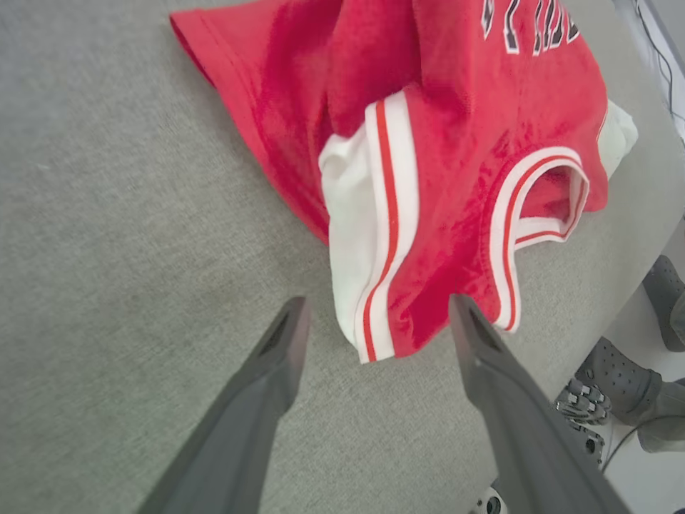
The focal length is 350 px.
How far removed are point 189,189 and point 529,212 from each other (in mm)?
214

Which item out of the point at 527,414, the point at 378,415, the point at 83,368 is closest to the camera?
the point at 527,414

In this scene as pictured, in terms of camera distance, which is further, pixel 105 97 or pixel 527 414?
pixel 105 97

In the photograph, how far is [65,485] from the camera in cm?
14.8

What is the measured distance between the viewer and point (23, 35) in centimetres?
16.5

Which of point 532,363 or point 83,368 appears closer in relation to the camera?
point 83,368

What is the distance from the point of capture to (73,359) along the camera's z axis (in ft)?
0.502

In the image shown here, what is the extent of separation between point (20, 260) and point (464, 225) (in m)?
0.192

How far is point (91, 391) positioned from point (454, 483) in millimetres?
198

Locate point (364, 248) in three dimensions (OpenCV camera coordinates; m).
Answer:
(0.009, -0.003, 0.146)

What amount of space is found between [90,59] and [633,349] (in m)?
1.053

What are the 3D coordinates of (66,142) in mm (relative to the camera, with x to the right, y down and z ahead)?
(-120, -50, 162)

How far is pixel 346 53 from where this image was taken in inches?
5.48

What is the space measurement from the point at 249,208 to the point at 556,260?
0.229m

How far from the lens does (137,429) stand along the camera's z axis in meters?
0.157

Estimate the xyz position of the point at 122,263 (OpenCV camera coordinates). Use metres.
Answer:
(-0.094, 0.003, 0.162)

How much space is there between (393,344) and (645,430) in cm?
82.1

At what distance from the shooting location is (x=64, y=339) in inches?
6.02

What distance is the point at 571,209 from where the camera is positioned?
0.238 metres

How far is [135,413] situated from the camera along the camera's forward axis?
0.516ft

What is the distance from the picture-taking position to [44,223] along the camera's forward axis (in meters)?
0.156

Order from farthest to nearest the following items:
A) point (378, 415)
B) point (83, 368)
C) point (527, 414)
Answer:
point (378, 415) → point (83, 368) → point (527, 414)

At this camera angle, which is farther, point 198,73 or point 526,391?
point 198,73
